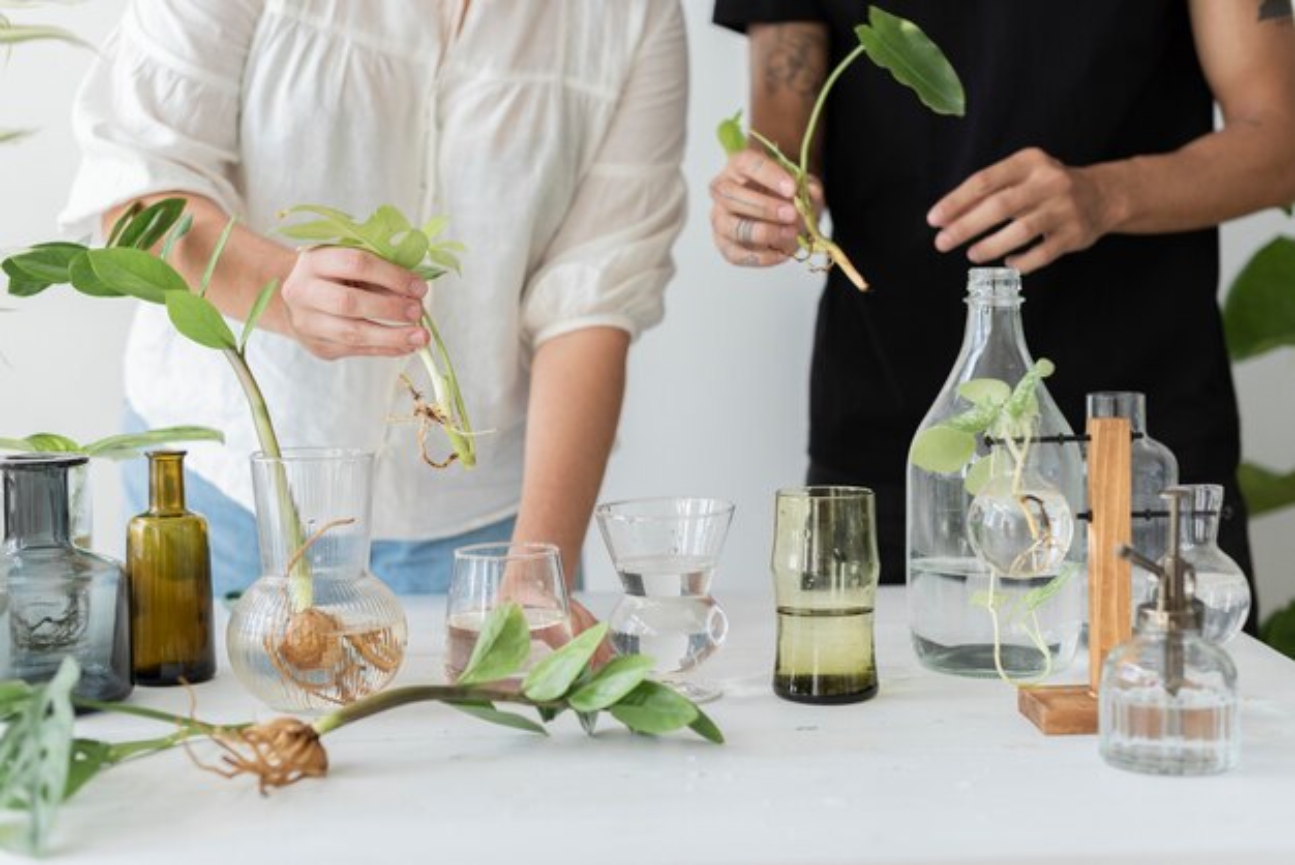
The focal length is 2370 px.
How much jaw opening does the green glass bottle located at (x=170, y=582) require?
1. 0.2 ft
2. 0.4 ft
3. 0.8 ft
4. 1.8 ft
1.
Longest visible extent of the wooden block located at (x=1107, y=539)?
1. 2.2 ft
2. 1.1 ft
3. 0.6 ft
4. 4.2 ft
3.
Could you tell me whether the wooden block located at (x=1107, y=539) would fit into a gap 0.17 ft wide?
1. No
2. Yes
2.
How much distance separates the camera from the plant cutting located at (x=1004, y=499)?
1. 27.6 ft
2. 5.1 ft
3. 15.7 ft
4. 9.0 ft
2.
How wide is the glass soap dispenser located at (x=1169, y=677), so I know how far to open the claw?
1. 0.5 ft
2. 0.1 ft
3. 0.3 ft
3.
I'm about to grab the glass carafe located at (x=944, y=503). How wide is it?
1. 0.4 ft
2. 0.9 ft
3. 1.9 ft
1.
